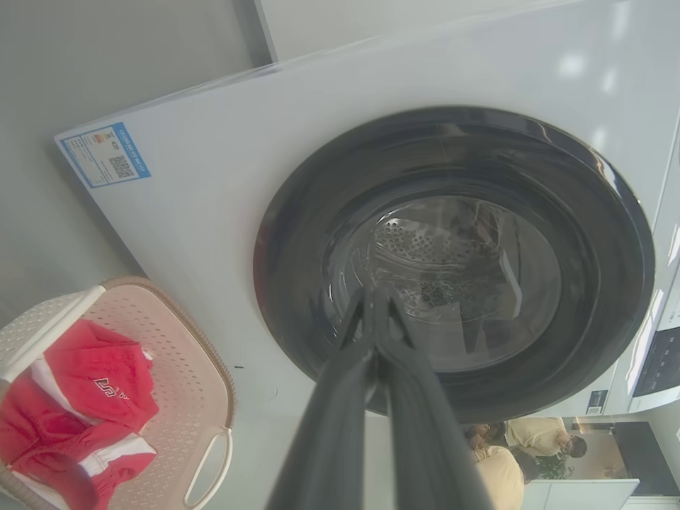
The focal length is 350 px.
1. Would you say the surface at (15, 392) or the surface at (521, 127) is farther from the camera?
surface at (15, 392)
2. What's the distance from my viewpoint to the surface at (474, 394) (centimetres)?
47.1
3. How far back from the lens is the surface at (508, 41) (centimetres)?
29.0
4. Does the surface at (180, 433) or the surface at (635, 251) sit farther from the camera?
surface at (180, 433)
5. What depth does the camera see the surface at (420, 116) at (centimetres)?
32.3
6. Taking depth into account, what's the distance between the surface at (420, 116) and the surface at (635, 251) (centimetres)?
25.9
